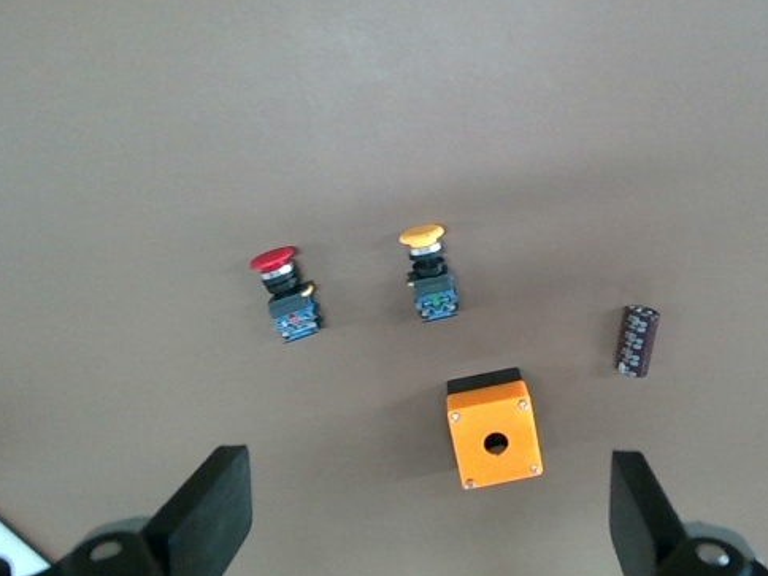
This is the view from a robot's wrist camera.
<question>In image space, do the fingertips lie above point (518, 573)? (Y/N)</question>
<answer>Y.</answer>
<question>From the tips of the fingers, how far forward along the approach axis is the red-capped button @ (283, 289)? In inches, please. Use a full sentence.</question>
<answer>Measured along the approach axis, the fingertips are short of the red-capped button @ (283, 289) by 14.3 in.</answer>
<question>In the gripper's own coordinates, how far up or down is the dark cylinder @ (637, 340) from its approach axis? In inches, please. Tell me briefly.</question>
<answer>It's 3.0 in down in the gripper's frame.</answer>
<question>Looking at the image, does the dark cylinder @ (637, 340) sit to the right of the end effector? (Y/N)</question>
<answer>Y.</answer>
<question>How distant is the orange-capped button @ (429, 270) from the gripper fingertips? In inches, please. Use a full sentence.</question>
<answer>The orange-capped button @ (429, 270) is located 14.7 in from the end effector's fingertips.</answer>
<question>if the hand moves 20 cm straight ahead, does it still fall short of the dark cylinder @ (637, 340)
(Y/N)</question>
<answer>Y.</answer>
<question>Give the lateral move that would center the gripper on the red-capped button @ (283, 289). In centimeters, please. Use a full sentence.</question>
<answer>Taken left-right from the claw, the red-capped button @ (283, 289) is located 15.2 cm left.</answer>
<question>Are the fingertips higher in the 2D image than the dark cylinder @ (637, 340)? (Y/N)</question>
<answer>N.</answer>
